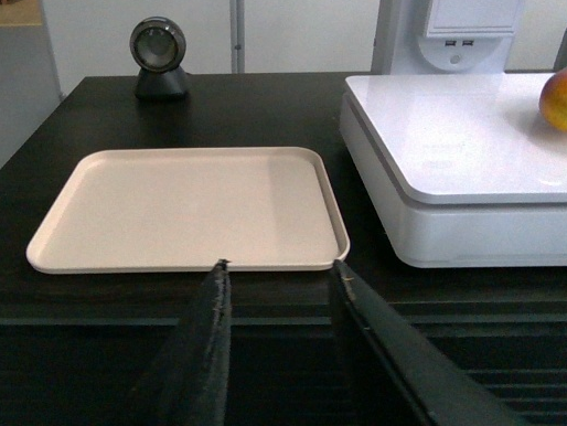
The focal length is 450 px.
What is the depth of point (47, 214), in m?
0.46
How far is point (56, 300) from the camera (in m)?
0.38
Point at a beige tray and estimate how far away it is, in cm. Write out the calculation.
Position in the image: (181, 210)
Opposite edges: (49, 212), (337, 208)
Size in pixels = sqrt((337 - 49)^2 + (212 - 208)^2) = 288 px
Real size ≈ 30.2 cm
Depth = focal length * real size / size in pixels = 450 * 30.2 / 288 = 47.2 cm
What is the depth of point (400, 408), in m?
0.07
